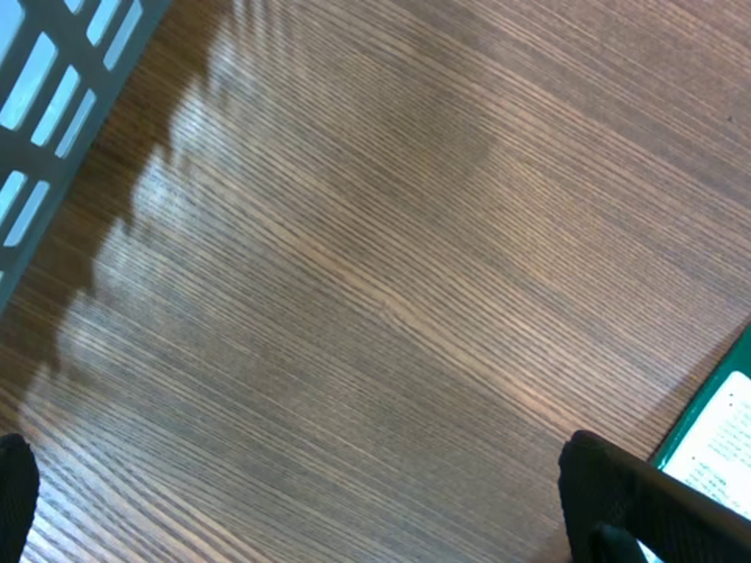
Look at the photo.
Laying a cloth over one half of the frame, right or left, which half leaves the large green packet at (x=729, y=451) uncovered? left
To approach the large green packet at (x=729, y=451) from its side facing away from the gripper, should you come in from the left or right, in the camera's view? right
